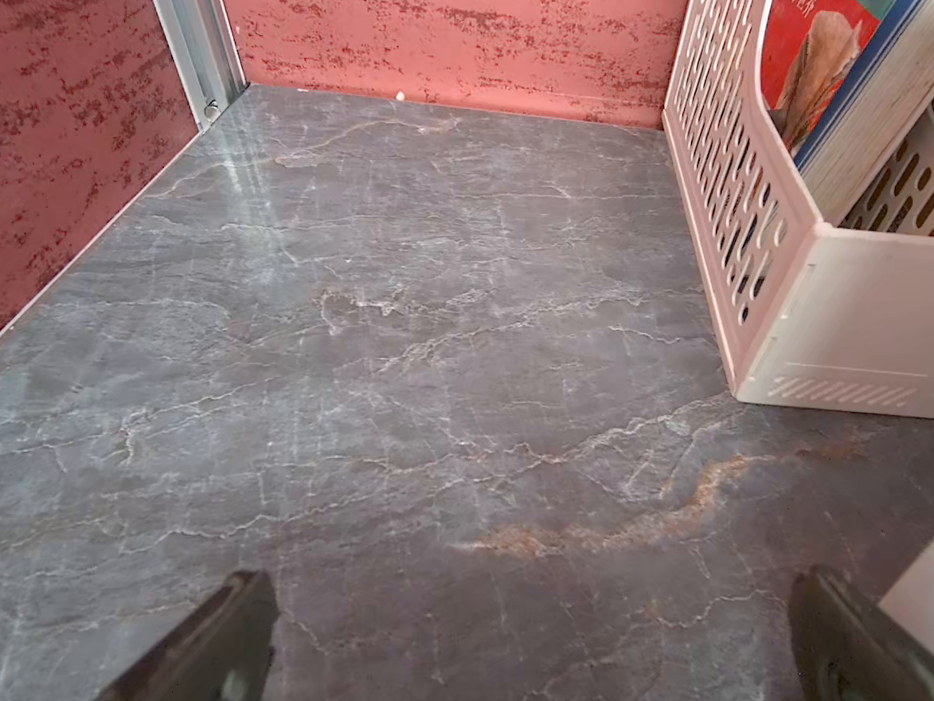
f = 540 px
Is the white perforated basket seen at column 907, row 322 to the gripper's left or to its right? right
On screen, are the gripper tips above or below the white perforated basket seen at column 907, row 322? below
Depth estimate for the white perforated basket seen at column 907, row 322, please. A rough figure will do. 20 cm
